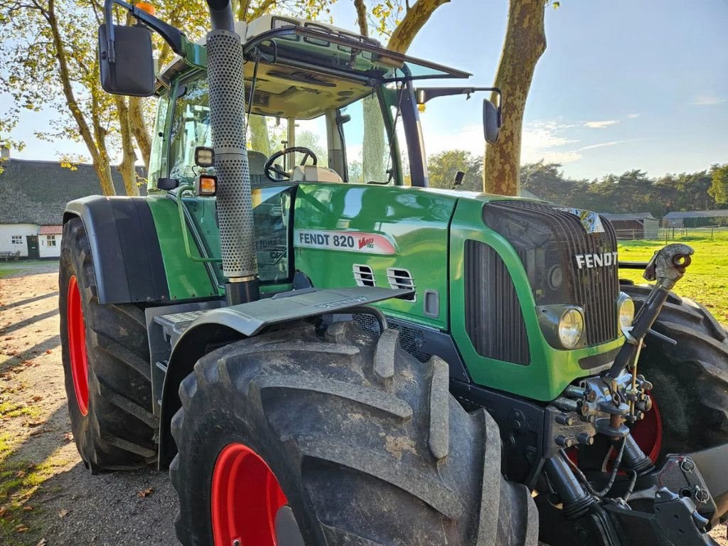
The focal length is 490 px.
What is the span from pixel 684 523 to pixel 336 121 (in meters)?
2.68

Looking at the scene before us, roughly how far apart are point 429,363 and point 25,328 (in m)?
9.34

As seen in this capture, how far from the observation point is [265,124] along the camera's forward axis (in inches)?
119

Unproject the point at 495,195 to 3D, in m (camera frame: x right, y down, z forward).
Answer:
(0.57, -0.34, 2.12)

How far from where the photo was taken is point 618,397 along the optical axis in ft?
5.86

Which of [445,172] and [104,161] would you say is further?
[445,172]

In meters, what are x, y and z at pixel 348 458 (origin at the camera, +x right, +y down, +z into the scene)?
(-0.04, 0.45, 1.19)

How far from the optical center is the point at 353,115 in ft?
10.2

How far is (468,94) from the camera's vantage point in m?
2.98

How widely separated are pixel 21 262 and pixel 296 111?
3808 centimetres

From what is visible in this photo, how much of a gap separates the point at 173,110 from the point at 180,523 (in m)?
2.46

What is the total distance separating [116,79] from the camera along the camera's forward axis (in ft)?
6.45

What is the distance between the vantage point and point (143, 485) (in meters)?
3.10

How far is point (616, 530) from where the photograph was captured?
1.61m

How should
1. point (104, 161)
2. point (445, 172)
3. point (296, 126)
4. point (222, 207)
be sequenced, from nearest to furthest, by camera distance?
point (222, 207) < point (296, 126) < point (104, 161) < point (445, 172)

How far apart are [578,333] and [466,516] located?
0.92 meters

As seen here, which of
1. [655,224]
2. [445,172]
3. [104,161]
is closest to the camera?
[104,161]

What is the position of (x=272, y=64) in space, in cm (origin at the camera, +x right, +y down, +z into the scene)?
(-48, -109, 254)

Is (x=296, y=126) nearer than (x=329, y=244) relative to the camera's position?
No

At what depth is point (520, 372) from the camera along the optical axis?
179cm

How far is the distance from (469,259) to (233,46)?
4.24 ft

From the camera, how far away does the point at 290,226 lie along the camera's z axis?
256cm
